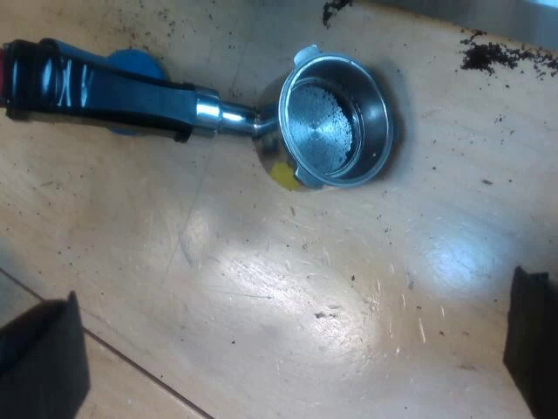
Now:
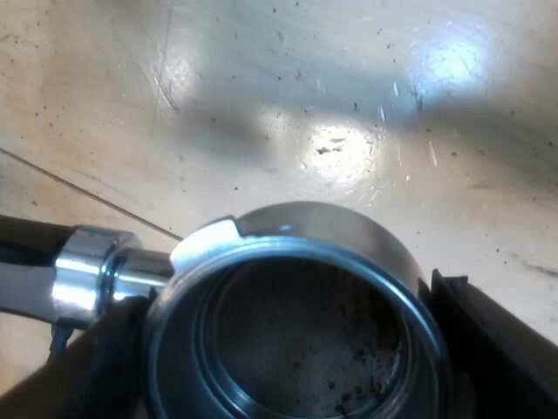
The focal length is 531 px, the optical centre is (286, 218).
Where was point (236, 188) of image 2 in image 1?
[233, 341]
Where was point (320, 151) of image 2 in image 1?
[317, 315]
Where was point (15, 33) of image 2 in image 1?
[58, 181]
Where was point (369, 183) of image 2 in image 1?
[361, 352]
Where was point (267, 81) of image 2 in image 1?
[276, 247]
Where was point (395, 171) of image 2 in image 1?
[386, 342]
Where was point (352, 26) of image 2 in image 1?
[356, 210]
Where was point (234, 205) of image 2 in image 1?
[229, 359]
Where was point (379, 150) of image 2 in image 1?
[372, 321]
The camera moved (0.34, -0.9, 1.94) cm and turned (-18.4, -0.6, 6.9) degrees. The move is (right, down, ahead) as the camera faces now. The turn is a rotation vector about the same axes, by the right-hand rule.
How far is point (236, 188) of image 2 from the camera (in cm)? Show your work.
Match in image 1: (233, 341)
Lens distortion: small
With the camera's turn undone = (233, 341) rotated by (18.4, 0.6, -6.9) degrees = (244, 174)
Shift in y = 174 - 188 = -14 px
Pixels from centre = 174 - 218 = -44 px
Depth = (focal length · move down - pixels from centre · move ahead) / shift = (531 · (-0.9) - (-44) · 1.94) / (-14) = (-477.9 - (-85.36)) / (-14) = -392.54 / (-14) = 28.0 cm
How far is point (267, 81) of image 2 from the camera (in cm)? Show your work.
Match in image 1: (276, 247)
Lens distortion: small
With the camera's turn undone = (276, 247) rotated by (18.4, 0.6, -6.9) degrees = (274, 74)
Shift in x = 274 - 267 = 7 px, too small to triangulate
Estimated depth ≈ 26.0 cm
